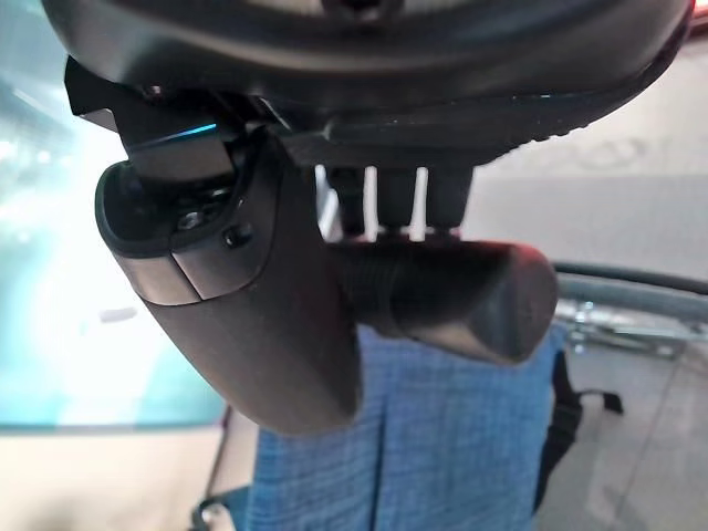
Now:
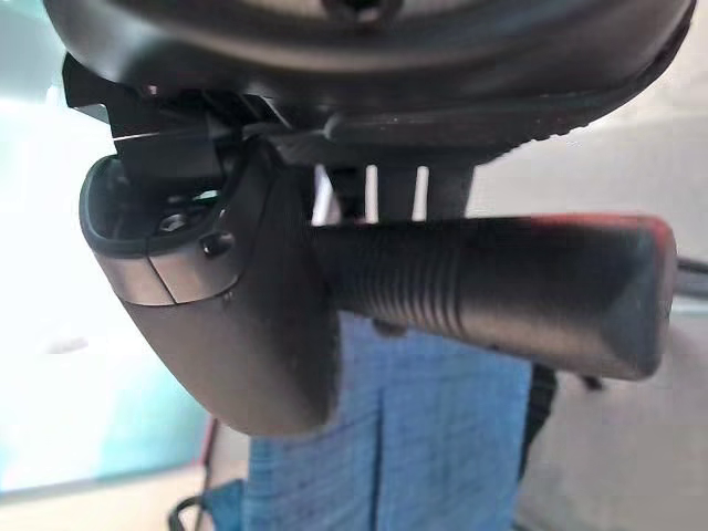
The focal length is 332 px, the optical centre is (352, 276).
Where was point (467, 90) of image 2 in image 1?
on the gripper
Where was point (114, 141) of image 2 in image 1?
moved
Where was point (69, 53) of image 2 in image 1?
on the gripper
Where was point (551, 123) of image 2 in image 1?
on the gripper
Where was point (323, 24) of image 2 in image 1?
on the gripper
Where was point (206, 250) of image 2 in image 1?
moved
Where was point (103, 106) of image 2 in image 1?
on the gripper
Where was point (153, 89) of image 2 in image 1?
on the gripper
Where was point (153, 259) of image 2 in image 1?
moved
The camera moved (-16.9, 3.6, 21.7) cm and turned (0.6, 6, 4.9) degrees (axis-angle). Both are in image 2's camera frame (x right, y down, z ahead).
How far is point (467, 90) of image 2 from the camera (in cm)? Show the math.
Match in image 1: it moves with the camera, so can't triangulate
Depth by eye ≈ 4.8 cm
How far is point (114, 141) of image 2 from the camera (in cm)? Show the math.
Match in image 1: it moved, so can't triangulate
Depth by eye ≈ 5.2 cm
